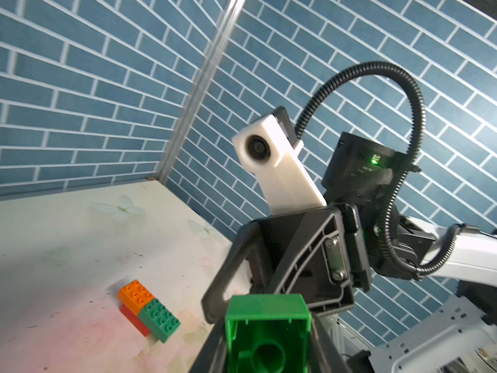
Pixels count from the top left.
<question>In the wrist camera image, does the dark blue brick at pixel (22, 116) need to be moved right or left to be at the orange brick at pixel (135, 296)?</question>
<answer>Right</answer>
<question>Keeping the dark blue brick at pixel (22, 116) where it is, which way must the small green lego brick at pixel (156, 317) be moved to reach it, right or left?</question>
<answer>Left</answer>
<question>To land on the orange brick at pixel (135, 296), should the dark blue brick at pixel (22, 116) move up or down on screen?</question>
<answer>Down</answer>
